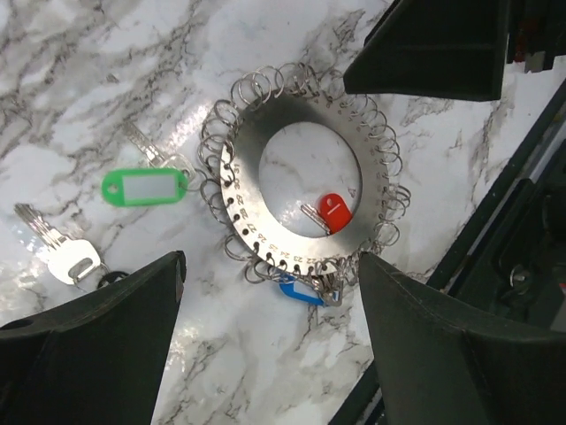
Q1. Which half of the photo could you skip when looking for the green-tagged key located at (128,186), right or left?
A1. Right

Q2. Suppose a light puff of air blows the red-tagged key located at (334,212) slightly toward the camera's right. Do the red-tagged key located at (334,212) and the green-tagged key located at (128,186) end up closer together or further apart?
A2. Further apart

Q3. Shove the red-tagged key located at (334,212) toward the stiff silver key located at (73,258): does it go right or left in this picture?
A3. Left

